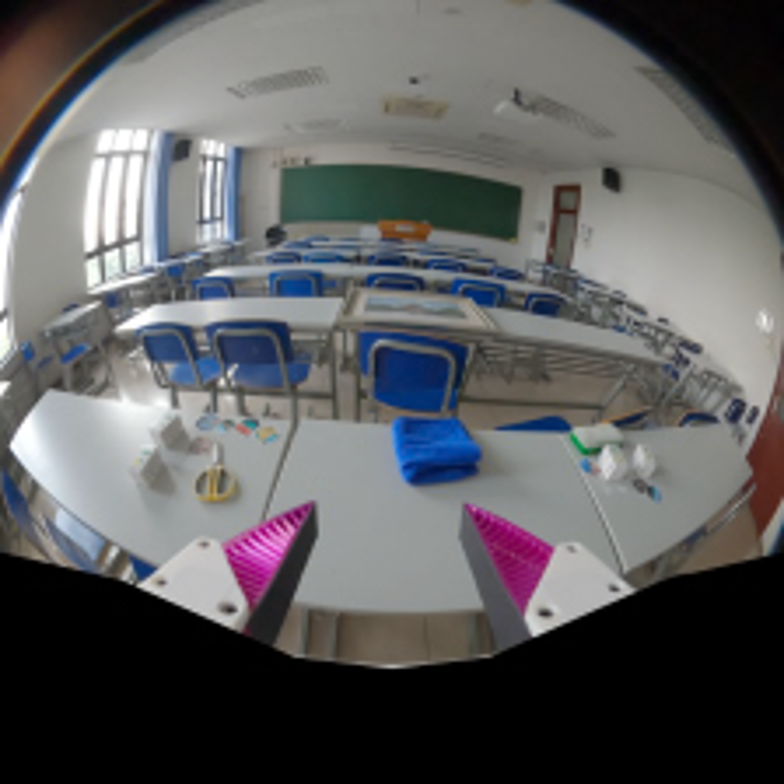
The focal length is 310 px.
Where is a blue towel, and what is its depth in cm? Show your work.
Pixel: (428, 449)
Opposite edges: (397, 449), (477, 449)
Size in the image = 477 - 397 = 80 px
Real size: about 14.6 cm
Distance = focal length * real size / size in the image = 310 * 14.6 / 80 = 56.6 cm
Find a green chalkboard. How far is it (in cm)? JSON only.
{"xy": [309, 194], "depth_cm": 565.5}
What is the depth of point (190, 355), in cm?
112.5
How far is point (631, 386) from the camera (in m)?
2.803
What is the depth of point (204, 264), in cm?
374.0
